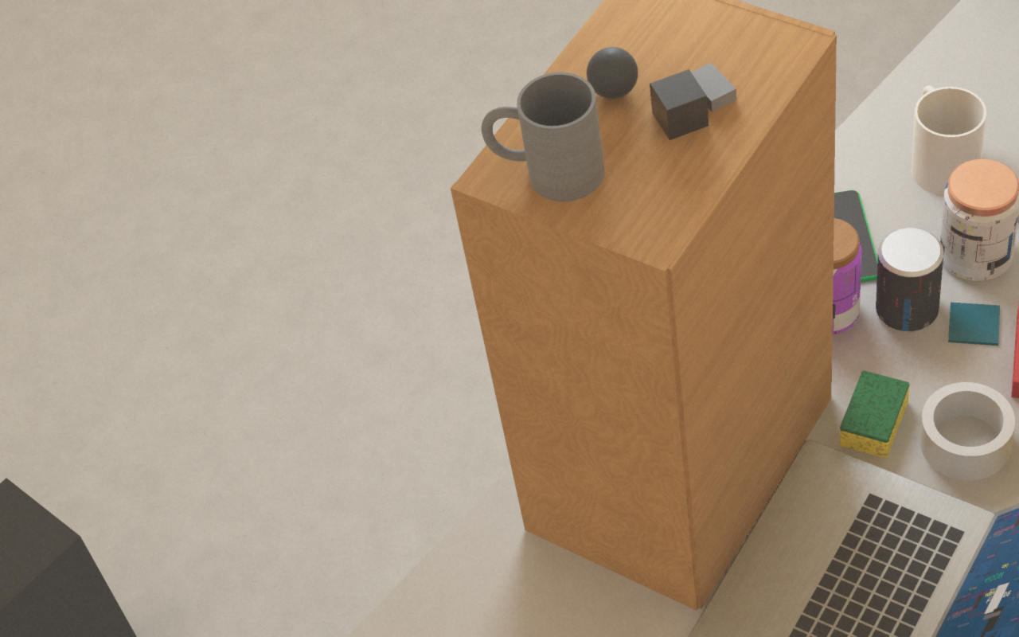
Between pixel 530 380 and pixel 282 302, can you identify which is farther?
pixel 282 302

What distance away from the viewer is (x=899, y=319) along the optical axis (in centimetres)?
222.2

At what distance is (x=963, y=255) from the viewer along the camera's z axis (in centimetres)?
224.2

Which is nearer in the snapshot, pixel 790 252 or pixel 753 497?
pixel 790 252

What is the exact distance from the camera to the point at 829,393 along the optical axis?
85.88 inches

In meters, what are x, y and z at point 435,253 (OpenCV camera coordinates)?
(-0.141, -0.123, 3.588)

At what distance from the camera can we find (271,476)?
10.864ft

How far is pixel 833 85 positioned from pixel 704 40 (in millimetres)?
134

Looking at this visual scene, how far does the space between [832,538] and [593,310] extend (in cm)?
51.3

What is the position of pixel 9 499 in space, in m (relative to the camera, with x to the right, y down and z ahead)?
(-0.734, 0.266, 2.781)

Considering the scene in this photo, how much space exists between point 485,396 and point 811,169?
1593 millimetres

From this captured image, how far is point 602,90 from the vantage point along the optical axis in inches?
67.42

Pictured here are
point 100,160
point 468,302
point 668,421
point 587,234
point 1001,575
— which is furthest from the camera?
point 100,160

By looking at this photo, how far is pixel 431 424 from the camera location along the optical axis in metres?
3.340

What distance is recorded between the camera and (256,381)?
3449 millimetres

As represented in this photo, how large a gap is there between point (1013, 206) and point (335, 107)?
1948 millimetres

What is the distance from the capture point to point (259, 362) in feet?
11.402

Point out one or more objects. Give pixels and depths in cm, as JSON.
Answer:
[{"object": "ball", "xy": [612, 72], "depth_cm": 170.1}, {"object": "can", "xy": [909, 279], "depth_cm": 216.0}]
